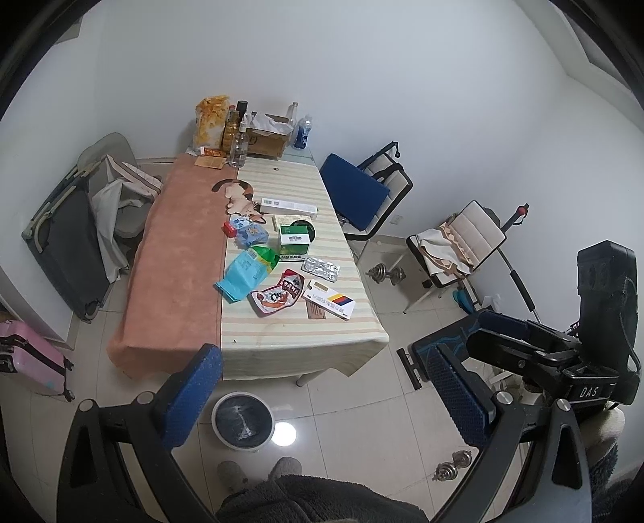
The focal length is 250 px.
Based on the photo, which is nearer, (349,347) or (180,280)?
(180,280)

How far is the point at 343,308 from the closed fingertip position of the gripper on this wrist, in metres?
0.56

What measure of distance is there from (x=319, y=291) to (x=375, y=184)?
86.6 cm

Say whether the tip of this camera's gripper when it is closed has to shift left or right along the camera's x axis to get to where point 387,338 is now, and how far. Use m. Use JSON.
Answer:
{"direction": "right", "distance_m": 0.178}

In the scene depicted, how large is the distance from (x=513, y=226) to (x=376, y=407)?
1.79 m

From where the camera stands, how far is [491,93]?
1037 mm

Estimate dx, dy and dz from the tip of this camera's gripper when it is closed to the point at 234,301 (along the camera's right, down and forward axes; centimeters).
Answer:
(-22.5, 3.3, 45.4)

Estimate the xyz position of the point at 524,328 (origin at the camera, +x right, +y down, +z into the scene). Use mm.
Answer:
(183, 50, 168)

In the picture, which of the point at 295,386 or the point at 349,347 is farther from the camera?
the point at 295,386

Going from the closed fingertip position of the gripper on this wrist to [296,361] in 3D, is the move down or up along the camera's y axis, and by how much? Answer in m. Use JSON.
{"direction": "down", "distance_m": 0.210}

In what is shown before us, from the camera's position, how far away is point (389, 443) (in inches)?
43.20

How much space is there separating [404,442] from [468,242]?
1423 millimetres

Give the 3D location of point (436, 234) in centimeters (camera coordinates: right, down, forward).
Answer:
(77.9, -27.2, 159.0)

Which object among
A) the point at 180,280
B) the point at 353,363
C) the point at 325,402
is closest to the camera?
the point at 180,280

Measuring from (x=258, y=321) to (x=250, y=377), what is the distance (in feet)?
0.87

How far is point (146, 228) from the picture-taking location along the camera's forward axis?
630mm

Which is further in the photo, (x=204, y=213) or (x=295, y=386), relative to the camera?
(x=295, y=386)

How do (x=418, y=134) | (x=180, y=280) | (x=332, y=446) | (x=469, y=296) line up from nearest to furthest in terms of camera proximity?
(x=180, y=280)
(x=332, y=446)
(x=418, y=134)
(x=469, y=296)

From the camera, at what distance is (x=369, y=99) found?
109.8 centimetres

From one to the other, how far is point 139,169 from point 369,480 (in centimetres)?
201.5

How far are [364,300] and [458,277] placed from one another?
112.4cm

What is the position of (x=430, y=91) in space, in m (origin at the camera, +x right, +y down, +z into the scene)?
(0.625, -1.073, 1.066)

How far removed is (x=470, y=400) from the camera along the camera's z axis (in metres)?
0.07

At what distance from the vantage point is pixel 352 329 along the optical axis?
65.2 centimetres

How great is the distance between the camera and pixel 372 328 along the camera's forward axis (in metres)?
0.67

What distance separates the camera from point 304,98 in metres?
1.05

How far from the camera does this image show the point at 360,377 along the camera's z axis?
1.32 meters
